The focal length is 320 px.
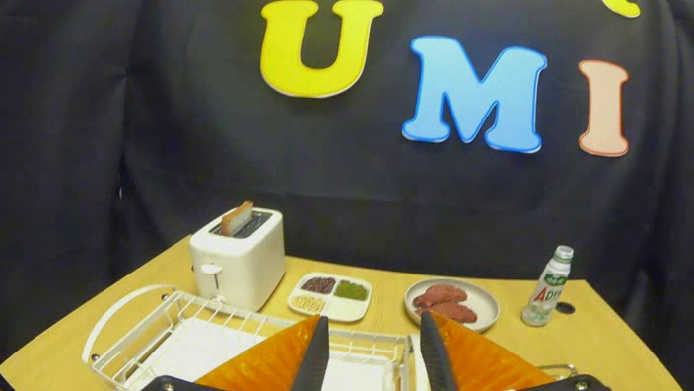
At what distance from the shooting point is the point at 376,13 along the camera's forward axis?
0.689 meters

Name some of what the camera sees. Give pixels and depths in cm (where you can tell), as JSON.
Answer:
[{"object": "clear plastic bottle", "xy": [548, 286]}, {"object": "grey round plate", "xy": [451, 303], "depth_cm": 60.0}, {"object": "white boxy toaster", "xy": [238, 257], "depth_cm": 48.7}, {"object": "white sectioned dish", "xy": [329, 296], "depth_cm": 61.4}]

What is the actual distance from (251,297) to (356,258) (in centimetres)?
36.6

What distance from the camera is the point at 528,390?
2.46 inches

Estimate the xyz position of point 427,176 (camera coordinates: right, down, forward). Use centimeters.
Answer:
(19.3, -5.3, 76.0)

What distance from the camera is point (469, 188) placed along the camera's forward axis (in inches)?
29.54

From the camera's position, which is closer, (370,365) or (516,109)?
(370,365)

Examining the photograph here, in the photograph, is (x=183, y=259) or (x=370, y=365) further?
(x=183, y=259)

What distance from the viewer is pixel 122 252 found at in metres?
0.925

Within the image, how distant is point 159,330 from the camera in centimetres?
42.9

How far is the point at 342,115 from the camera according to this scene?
759mm

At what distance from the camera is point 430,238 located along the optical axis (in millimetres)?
792

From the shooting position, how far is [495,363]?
0.088 m

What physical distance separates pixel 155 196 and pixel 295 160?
1.609 ft

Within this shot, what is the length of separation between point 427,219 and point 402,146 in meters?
0.216

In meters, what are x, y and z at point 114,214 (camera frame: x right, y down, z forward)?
(-0.784, 0.076, 0.879)

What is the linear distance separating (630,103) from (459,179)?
0.597 meters

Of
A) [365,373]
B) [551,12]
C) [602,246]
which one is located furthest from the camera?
[602,246]
